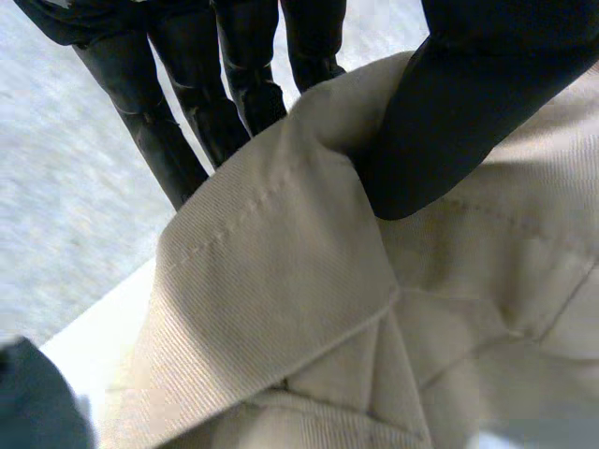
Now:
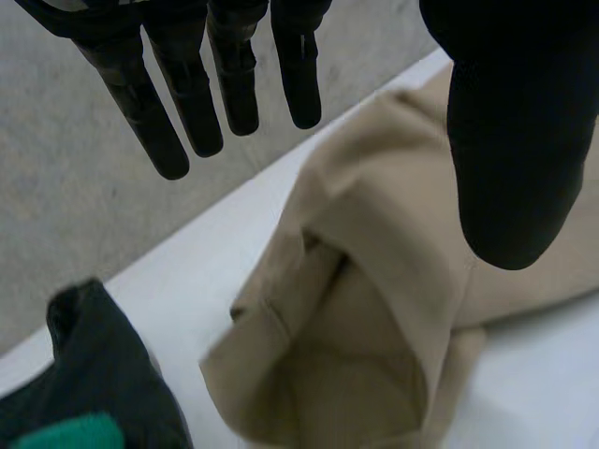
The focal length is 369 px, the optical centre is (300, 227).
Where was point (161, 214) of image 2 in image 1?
[122, 258]
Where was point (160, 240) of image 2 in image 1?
[123, 282]
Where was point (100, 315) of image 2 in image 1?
[27, 372]
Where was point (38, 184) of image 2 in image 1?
[4, 242]
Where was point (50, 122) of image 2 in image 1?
[11, 185]
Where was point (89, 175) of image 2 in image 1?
[51, 229]
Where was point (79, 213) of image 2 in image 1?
[43, 264]
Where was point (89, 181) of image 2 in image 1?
[51, 235]
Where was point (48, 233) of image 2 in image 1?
[15, 285]
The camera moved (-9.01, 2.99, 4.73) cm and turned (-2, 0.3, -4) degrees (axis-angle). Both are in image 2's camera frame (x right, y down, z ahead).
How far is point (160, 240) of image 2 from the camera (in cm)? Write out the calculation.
Same point in image 1: (123, 282)
Lens distortion: small
With the camera's turn undone = (123, 282) rotated by (2, -0.3, 4) degrees = (118, 257)
Disparity in x = 118 - 160 = -42 px
Pixels from centre = 118 - 300 = -182 px
Depth = (focal length * move right - pixels from centre * move ahead) / disparity = (369 * (-9.01) - (-182) * 4.73) / (-42) = (-3324.69 - (-860.86)) / (-42) = -2463.83 / (-42) = 58.7 cm
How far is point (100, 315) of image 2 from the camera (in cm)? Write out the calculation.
Same point in image 1: (27, 372)
Lens distortion: small
With the camera's turn undone = (27, 372) rotated by (2, -0.3, 4) degrees = (18, 339)
Disparity in x = 18 - 100 = -82 px
Pixels from centre = 18 - 300 = -282 px
Depth = (focal length * move right - pixels from centre * move ahead) / disparity = (369 * (-9.01) - (-282) * 4.73) / (-82) = (-3324.69 - (-1333.86)) / (-82) = -1990.83 / (-82) = 24.3 cm
